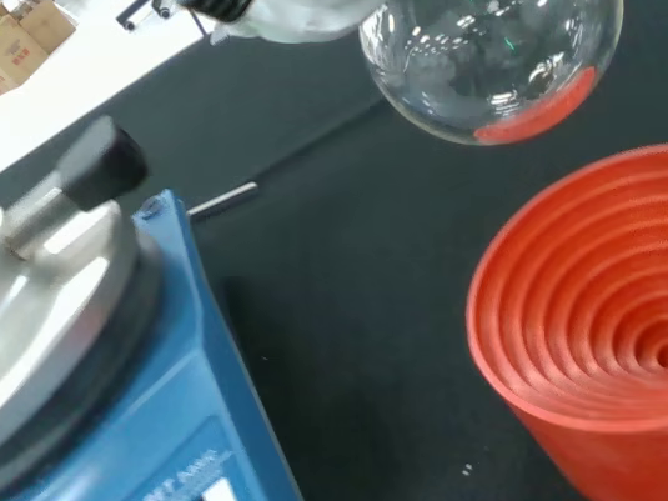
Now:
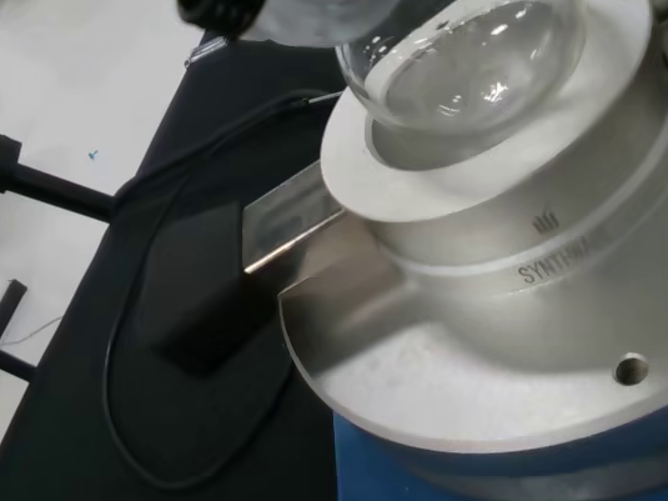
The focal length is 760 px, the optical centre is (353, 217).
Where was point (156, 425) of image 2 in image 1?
out of view
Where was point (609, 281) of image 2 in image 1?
out of view
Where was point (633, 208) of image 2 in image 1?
out of view
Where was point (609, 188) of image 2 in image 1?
out of view
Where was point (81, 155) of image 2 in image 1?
out of view
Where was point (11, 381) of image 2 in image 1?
out of view
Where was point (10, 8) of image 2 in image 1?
out of view
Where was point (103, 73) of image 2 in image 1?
out of view
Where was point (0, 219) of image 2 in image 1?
out of view
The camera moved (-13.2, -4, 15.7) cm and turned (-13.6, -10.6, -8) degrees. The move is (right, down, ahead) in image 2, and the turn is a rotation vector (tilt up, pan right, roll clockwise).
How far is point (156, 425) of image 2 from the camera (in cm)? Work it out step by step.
Same point in image 1: out of view, so can't triangulate
Estimated depth ≈ 35.6 cm
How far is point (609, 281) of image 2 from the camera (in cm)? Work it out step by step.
Same point in image 1: out of view, so can't triangulate
Estimated depth ≈ 14.6 cm
